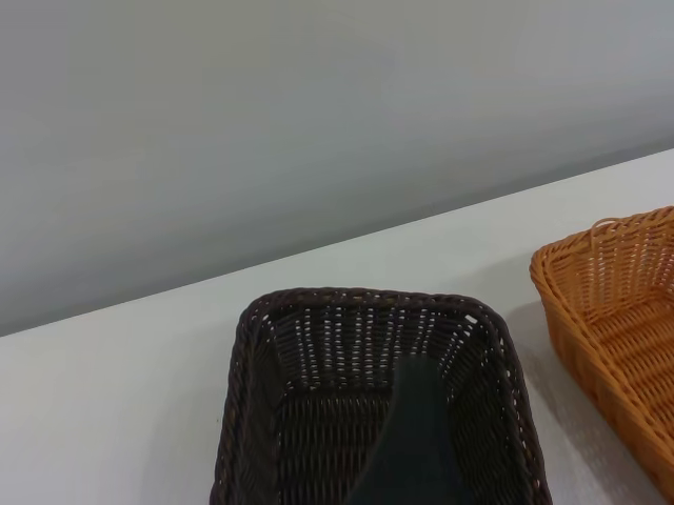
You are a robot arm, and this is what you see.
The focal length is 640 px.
Q: distance from camera to the black basket seen at (316,346)? Round it.
A: 59 centimetres
Q: Kindly provide the distance between the spot at pixel (374,95) and the spot at pixel (173,188). Round it.
A: 25 centimetres
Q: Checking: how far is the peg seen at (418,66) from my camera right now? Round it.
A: no peg in this image
Q: From this vantage point, how far off is the spot at pixel (444,256)? Round it.
A: 75 centimetres
